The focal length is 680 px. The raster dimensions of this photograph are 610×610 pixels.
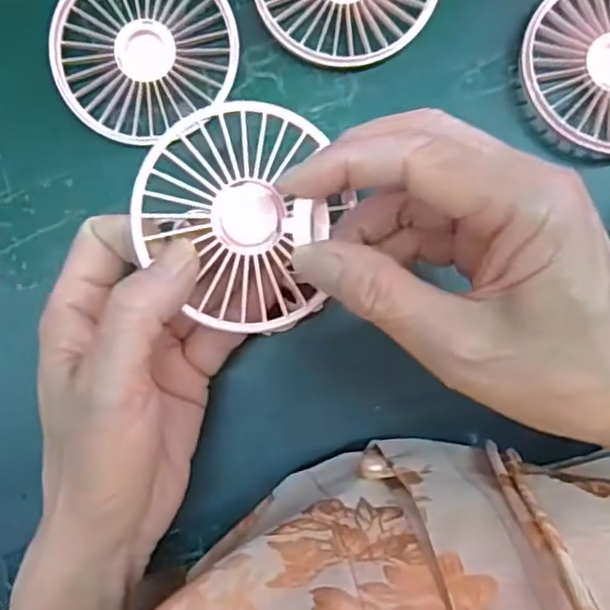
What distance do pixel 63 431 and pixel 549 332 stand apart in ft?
0.540

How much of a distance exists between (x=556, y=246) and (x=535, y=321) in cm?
2.4

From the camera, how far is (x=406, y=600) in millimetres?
211

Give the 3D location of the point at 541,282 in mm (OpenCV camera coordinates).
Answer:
(70, -7, 213)

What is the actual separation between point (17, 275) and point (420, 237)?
0.197 m

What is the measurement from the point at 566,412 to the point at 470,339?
1.47 inches

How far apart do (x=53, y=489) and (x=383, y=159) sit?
16.3cm

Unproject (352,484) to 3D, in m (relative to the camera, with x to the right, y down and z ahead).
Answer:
(0.017, 0.068, 0.263)

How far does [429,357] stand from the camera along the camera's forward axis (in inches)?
8.93

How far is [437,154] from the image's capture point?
0.215 metres

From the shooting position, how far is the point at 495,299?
0.725ft

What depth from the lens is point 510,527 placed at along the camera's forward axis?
22.7 cm

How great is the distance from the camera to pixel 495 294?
0.221 meters

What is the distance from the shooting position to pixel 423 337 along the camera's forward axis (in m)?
0.225

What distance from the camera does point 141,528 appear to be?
258 millimetres

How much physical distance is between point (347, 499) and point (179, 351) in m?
0.090

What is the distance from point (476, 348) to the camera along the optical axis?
0.724 feet

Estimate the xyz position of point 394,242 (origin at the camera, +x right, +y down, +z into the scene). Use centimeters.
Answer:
(3.3, -2.4, 26.5)
